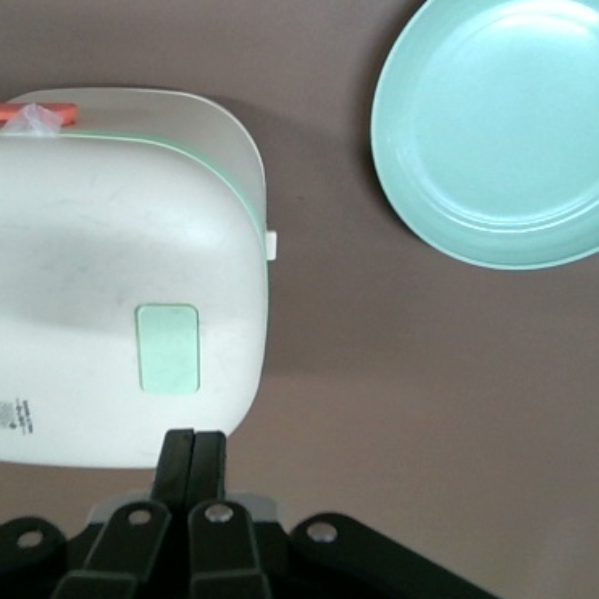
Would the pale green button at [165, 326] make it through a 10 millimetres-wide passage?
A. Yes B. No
B
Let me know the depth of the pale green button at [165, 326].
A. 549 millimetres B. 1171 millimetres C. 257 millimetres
C
